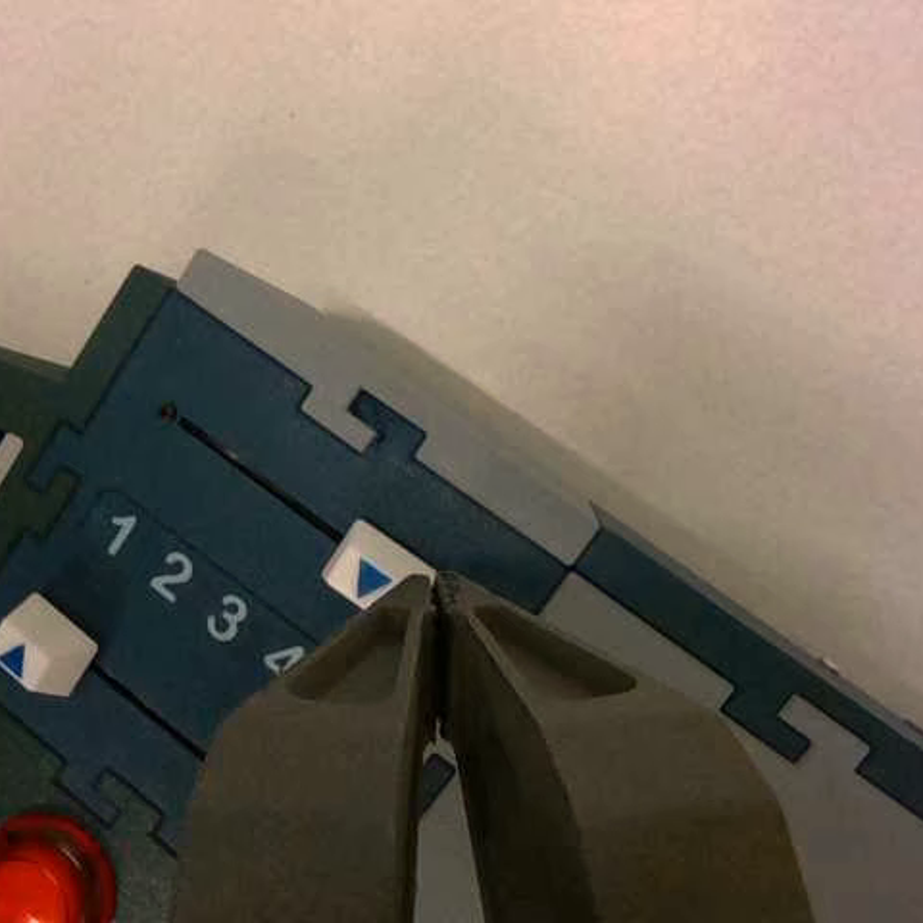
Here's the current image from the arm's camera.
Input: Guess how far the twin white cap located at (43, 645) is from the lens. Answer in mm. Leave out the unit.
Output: 165
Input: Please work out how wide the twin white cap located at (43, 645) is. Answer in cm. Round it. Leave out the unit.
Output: 2
